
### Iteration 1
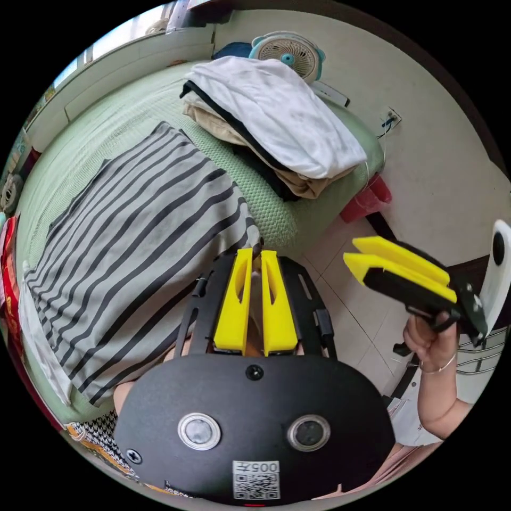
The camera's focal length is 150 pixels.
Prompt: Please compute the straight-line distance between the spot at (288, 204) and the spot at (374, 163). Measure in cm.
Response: 63.5

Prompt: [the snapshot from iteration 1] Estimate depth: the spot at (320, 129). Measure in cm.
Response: 23.0

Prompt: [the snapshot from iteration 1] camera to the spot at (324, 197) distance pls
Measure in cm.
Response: 36.8


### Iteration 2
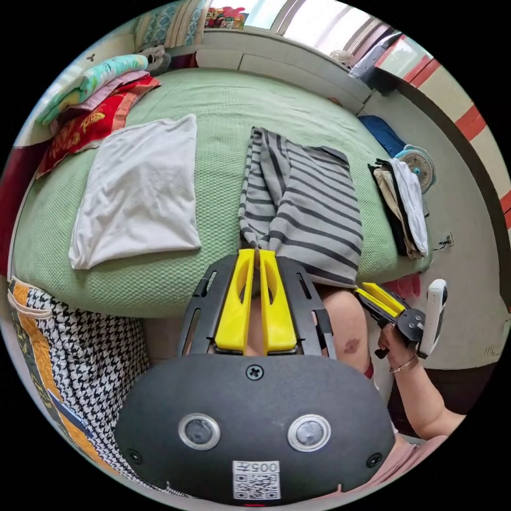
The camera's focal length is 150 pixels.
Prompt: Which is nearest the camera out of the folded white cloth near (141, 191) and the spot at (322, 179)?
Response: folded white cloth near (141, 191)

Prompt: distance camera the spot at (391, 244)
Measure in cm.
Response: 45.1

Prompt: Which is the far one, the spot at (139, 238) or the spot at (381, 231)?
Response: spot at (381, 231)

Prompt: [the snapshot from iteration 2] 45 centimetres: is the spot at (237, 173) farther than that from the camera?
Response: no

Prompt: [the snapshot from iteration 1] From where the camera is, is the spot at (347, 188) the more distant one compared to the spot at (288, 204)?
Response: yes

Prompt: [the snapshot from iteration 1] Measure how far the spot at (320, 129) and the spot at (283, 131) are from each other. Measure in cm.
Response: 12.0

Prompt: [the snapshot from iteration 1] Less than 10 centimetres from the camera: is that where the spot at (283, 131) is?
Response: no

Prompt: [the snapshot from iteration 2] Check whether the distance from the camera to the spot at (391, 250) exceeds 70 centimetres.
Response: no

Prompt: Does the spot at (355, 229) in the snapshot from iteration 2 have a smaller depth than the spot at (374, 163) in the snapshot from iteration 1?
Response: yes

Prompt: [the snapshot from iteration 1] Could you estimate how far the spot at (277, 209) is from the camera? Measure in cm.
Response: 30.9

